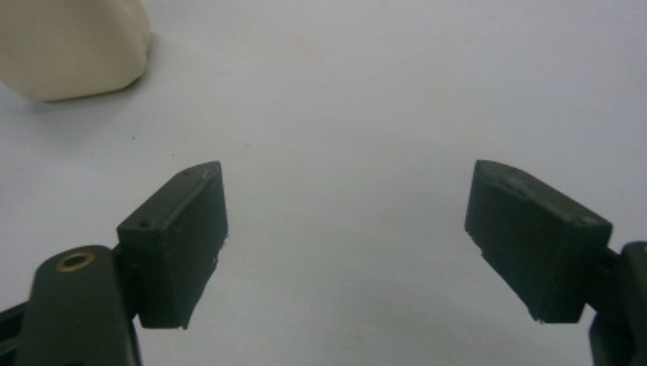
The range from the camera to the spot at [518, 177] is 8.5 cm.
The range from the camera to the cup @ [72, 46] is 18.1 cm.
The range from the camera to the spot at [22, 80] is 19.0 cm.
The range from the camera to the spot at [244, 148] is 19.2 cm.
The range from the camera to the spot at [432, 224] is 16.3 cm.
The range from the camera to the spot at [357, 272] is 15.2 cm.
